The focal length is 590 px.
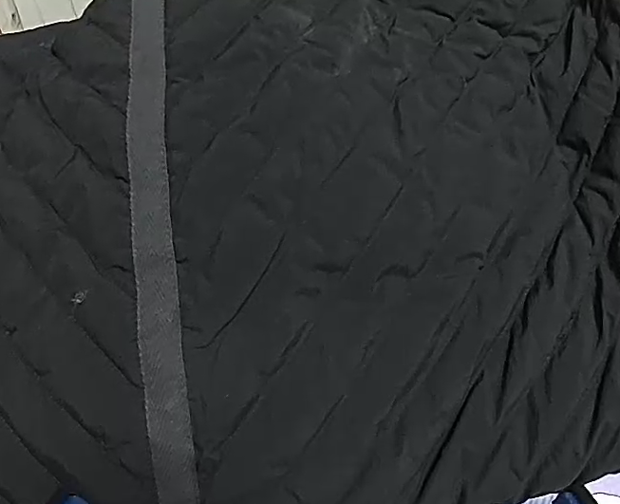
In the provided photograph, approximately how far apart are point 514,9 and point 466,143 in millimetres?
78

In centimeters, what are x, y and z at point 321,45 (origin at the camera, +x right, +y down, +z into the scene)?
(0.4, -8.7, 23.5)

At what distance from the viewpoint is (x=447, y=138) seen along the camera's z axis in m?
0.235

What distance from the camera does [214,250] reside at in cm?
20.8

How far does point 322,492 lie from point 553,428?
0.094m

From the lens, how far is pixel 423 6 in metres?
0.247

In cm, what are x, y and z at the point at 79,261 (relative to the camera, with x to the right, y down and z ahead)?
(-8.5, 0.2, 20.5)

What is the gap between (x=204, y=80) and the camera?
22.7cm

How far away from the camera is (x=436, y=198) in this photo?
227mm

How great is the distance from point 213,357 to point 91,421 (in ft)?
0.163

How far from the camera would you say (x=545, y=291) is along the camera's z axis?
225 mm

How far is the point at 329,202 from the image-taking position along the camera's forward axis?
218 mm

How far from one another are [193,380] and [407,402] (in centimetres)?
7.8

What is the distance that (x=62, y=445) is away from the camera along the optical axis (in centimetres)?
18.8

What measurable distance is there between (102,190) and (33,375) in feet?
0.243

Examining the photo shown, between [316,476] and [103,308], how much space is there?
0.321ft

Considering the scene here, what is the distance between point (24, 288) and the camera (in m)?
0.202

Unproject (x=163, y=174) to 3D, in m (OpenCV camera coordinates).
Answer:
(-0.055, -0.030, 0.215)
